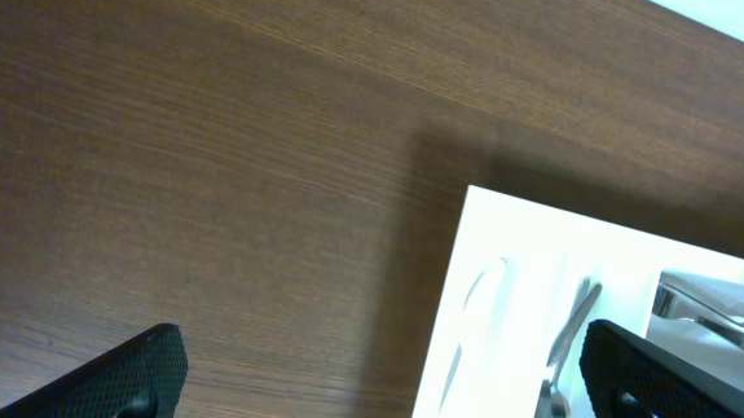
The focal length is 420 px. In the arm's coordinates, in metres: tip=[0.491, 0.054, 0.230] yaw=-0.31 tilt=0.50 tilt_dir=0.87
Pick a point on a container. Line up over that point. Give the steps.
Container: pixel (529, 215)
Going straight down, the gripper lands at: (324, 238)
Error right in the picture ~ 0.148 m
Error up in the picture ~ 0.020 m
Picture right, in the arm's axes = (cos(yaw), sin(yaw)) = (cos(-0.31), sin(-0.31)) = (0.952, -0.305)
Picture up, in the arm's axes = (-sin(yaw), cos(yaw)) = (0.305, 0.952)
Move = error right * picture right + error up * picture up = 0.148 * (0.952, -0.305) + 0.020 * (0.305, 0.952) = (0.147, -0.026) m
Goal = tip + move = (0.491, 0.054) + (0.147, -0.026) = (0.638, 0.028) m
Length of the move = sqrt(0.147**2 + (-0.026)**2) = 0.149 m
Lined up before the move (within 0.02 m)? 0.149 >= 0.02, so no
